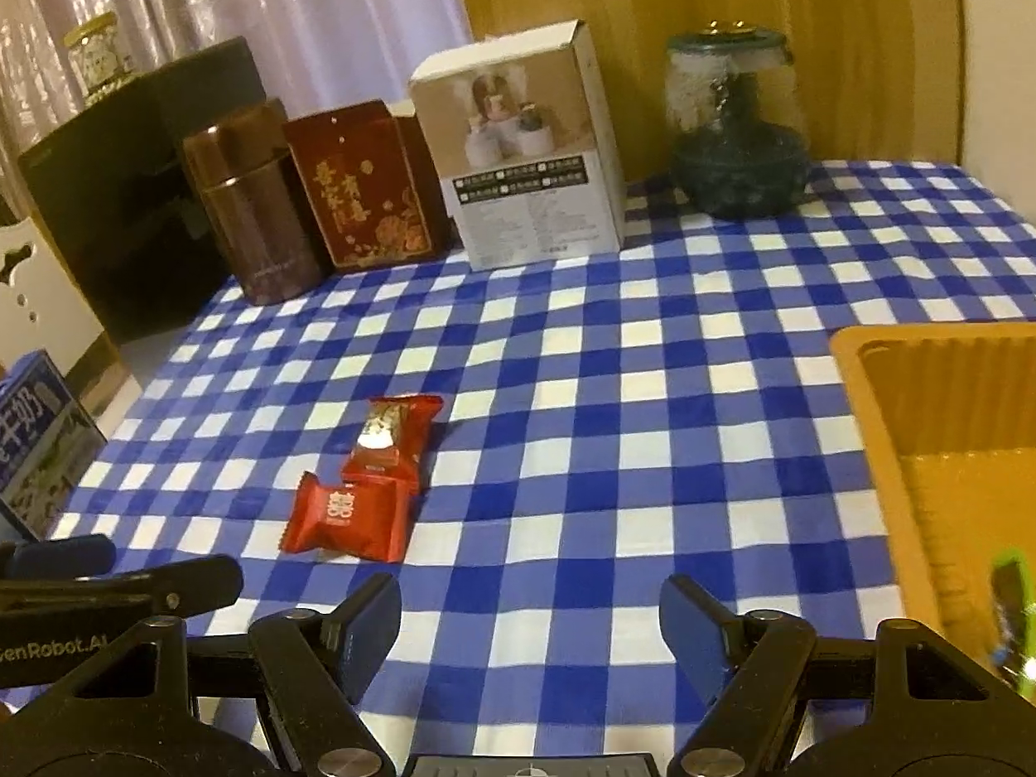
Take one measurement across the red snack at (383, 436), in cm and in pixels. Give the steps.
True size ≈ 3.9 cm
Edges: (361, 430), (424, 447)
Size in pixels = √((424 − 361)² + (447 − 430)²) = 65 px
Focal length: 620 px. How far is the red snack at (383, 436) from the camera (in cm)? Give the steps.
Depth = focal length × true size ÷ size in pixels = 620 × 3.9 ÷ 65 = 37.2 cm
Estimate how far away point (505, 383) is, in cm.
40.4
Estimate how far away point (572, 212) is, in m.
0.478
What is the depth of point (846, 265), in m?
0.416
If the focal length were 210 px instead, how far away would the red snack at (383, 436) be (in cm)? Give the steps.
Depth = focal length × true size ÷ size in pixels = 210 × 3.9 ÷ 65 = 12.6 cm
